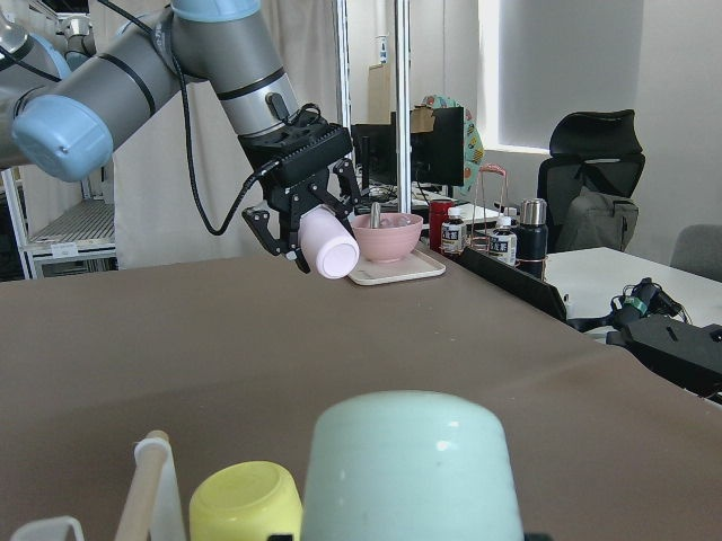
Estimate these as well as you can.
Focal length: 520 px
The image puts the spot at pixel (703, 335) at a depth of 76.3 centimetres.
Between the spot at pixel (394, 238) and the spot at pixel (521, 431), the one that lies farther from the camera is the spot at pixel (394, 238).
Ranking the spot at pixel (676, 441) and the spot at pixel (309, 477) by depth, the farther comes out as the spot at pixel (676, 441).
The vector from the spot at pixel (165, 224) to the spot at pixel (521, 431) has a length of 160.5 centimetres.
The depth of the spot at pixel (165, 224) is 188.2 centimetres.
